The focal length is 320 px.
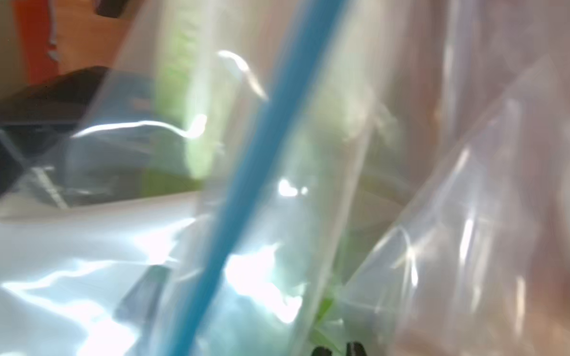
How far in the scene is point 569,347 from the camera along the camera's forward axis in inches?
3.75

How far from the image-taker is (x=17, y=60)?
0.537ft

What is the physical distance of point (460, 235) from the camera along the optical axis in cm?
11.8

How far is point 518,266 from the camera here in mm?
105

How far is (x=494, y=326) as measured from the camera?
113 millimetres

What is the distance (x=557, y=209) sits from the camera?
94 millimetres

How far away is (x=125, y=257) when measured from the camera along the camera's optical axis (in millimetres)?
120

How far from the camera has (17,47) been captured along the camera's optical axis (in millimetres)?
163

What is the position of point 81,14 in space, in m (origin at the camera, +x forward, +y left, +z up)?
(0.466, 0.255, 0.196)

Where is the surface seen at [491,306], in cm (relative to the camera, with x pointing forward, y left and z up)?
(11.3, -8.0, -4.7)

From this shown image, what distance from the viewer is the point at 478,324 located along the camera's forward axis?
11.7cm
